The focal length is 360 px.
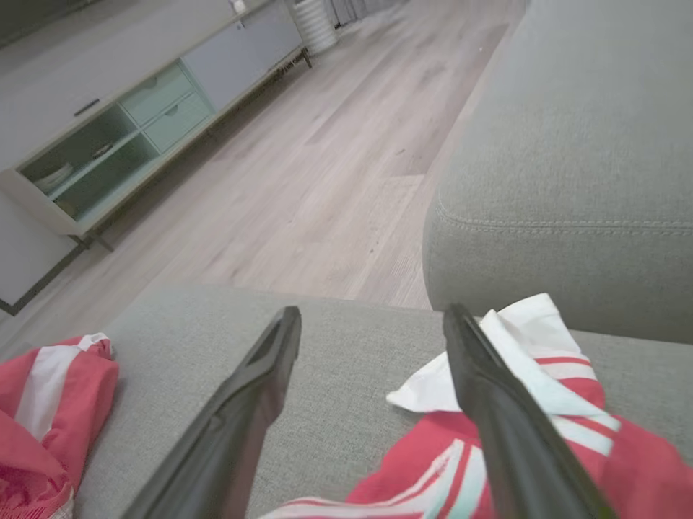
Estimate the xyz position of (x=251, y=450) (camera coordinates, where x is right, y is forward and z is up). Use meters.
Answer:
(-0.019, 0.071, -0.039)

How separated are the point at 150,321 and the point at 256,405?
409mm

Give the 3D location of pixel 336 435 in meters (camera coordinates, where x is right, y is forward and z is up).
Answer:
(-0.006, 0.208, -0.107)

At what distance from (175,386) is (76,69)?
2280 mm

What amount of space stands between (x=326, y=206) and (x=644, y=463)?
3.711 feet

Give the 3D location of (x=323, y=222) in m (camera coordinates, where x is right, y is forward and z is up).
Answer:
(-0.072, 1.151, 0.117)

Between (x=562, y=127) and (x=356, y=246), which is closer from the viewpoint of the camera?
(x=562, y=127)

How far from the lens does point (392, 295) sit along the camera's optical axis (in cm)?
79.7

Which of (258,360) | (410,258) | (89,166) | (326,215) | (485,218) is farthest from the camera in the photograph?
(89,166)

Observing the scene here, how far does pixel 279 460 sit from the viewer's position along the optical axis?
8.31 inches

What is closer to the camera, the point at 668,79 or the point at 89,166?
the point at 668,79

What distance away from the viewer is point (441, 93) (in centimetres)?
148.1

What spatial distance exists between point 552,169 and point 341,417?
30.1cm

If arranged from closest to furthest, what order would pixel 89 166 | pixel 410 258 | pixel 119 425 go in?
1. pixel 119 425
2. pixel 410 258
3. pixel 89 166

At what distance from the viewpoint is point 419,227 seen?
93.0 centimetres

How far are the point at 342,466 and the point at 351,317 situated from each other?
4.98 inches

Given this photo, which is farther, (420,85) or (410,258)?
(420,85)

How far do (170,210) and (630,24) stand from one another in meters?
1.877

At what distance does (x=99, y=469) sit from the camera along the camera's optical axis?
0.269m

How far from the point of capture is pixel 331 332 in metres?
0.290

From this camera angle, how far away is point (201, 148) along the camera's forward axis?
2457 mm

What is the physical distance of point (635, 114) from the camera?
0.326m

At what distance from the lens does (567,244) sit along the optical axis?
0.313m
